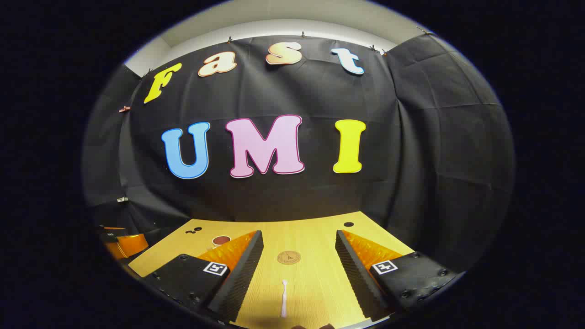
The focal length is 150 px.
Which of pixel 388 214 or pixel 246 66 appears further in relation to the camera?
pixel 388 214

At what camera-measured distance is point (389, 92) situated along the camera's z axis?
642mm

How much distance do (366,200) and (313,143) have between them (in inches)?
19.17

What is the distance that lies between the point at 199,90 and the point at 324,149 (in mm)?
745

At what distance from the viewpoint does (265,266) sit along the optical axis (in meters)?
0.39

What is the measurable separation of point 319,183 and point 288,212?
244 mm

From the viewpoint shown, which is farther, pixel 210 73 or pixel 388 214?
pixel 388 214

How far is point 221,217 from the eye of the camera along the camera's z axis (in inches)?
29.01

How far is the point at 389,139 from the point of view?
699mm

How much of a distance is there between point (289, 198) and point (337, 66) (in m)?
0.88

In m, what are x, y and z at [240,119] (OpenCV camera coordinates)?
(-0.245, -0.261, 0.616)

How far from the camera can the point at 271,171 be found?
0.69 metres

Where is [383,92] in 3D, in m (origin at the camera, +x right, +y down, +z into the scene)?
(0.538, -0.514, 0.644)

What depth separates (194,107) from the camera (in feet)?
1.83

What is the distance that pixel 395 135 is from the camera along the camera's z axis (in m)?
0.67

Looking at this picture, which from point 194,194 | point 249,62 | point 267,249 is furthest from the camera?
point 194,194

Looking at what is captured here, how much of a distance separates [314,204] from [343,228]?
21.5 centimetres

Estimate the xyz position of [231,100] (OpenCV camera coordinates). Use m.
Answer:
(-0.302, -0.374, 0.592)

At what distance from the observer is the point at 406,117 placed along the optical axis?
597 millimetres

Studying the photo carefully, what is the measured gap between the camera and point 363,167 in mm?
718

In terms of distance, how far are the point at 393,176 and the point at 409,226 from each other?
1.126 feet

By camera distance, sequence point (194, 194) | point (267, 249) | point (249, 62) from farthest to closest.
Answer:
point (194, 194) → point (249, 62) → point (267, 249)

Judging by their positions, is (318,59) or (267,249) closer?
(267,249)
